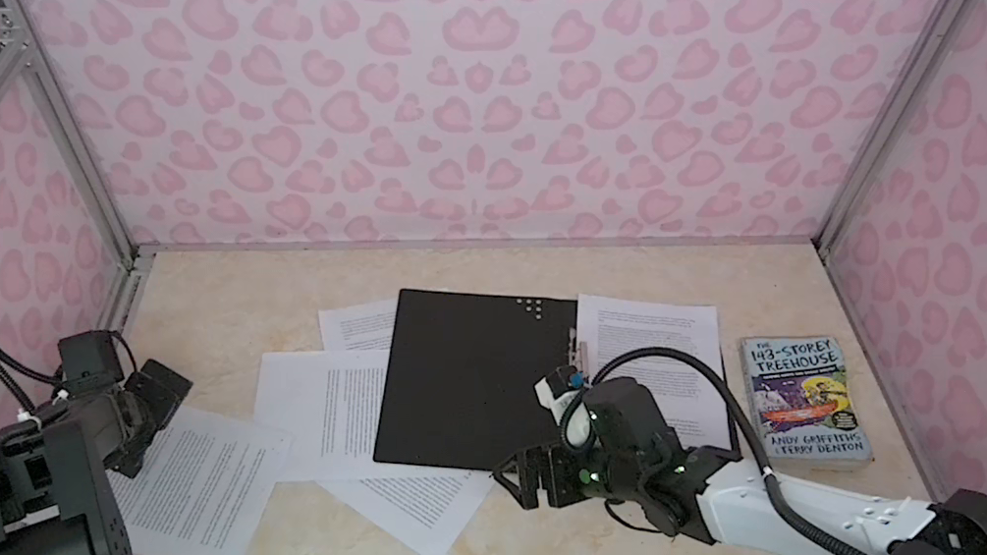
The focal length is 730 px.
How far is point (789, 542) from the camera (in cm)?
56.8
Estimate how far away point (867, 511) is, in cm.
51.7
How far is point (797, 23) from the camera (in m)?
0.978
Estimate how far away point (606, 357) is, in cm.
108.6
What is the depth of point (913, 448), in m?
1.041
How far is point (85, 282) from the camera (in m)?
1.167
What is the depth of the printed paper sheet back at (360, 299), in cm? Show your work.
Edges: (324, 300), (396, 298)
Physical span ≈ 11.3 cm
Span in the image = √((396 − 324)² + (300 − 298)²) = 72 px
Distance = focal length × physical span / span in the image = 730 × 11.3 / 72 = 114.6 cm
